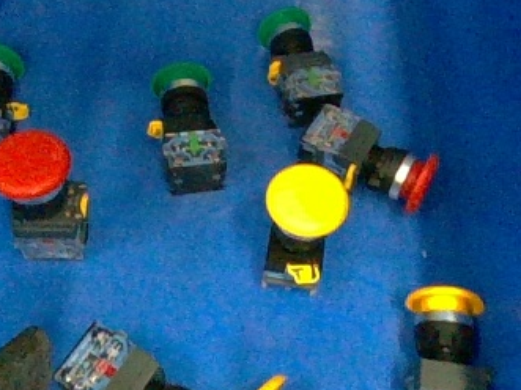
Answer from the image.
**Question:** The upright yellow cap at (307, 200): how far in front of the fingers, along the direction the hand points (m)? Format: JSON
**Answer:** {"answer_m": 0.190}

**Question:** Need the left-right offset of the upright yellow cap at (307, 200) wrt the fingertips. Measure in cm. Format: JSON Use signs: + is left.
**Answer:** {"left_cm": -2.2}

